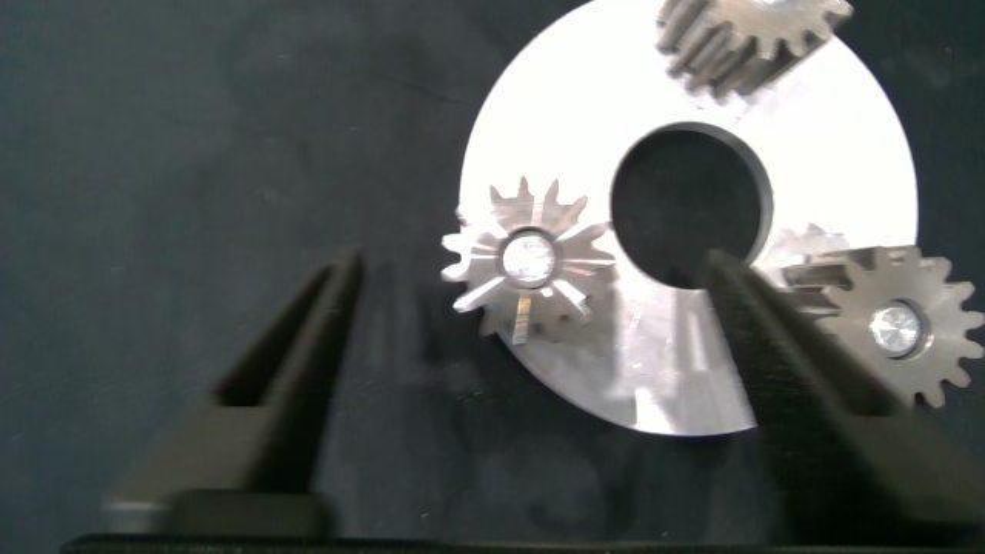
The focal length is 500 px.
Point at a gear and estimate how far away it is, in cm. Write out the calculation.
Position in the image: (741, 40)
Edges: (661, 48), (816, 48)
Size in the image = 816 - 661 = 155 px
Physical size: about 4.1 cm
Distance = focal length * physical size / size in the image = 500 * 4.1 / 155 = 13.2 cm
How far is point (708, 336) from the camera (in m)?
0.15
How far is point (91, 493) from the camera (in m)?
0.15
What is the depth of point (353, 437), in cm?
15.5
